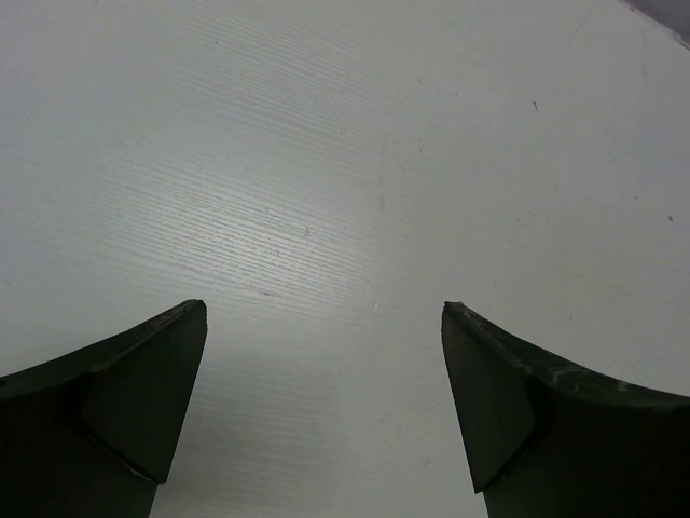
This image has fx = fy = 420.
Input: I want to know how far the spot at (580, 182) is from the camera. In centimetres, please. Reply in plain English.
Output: Roughly 40.3cm from the viewpoint.
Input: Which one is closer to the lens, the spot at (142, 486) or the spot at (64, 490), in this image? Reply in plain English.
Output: The spot at (64, 490) is nearer the lens.
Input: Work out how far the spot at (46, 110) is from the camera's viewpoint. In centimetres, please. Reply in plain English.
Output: The camera is 24.9cm from the spot at (46, 110).
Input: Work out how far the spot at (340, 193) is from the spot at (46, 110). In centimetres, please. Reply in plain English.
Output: 19.0cm
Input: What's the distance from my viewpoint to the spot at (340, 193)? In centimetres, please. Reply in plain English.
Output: It's roughly 31.1cm from the lens.
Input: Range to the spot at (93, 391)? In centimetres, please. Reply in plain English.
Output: I'd estimate 8.3cm.
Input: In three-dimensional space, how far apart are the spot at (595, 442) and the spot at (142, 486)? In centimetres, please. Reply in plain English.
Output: That's roughly 10.1cm.
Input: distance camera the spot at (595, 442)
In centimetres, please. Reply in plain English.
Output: Roughly 6.0cm.
